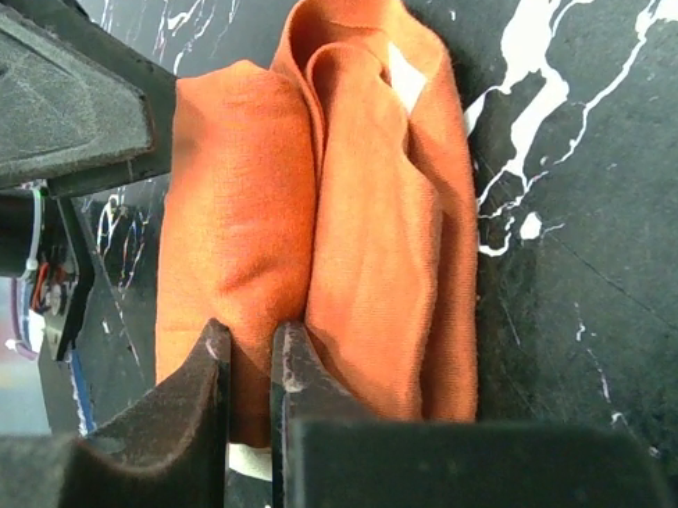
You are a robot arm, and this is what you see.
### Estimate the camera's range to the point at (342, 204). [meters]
Roughly 0.14 meters from the viewpoint.

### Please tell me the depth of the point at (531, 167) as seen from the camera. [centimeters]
Looks like 11 centimeters.

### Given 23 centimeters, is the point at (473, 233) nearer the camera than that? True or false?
True.

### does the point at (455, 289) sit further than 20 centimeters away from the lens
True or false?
False.

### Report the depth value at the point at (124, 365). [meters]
Roughly 0.27 meters.

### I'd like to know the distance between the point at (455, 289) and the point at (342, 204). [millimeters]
That's roughly 35 millimeters.

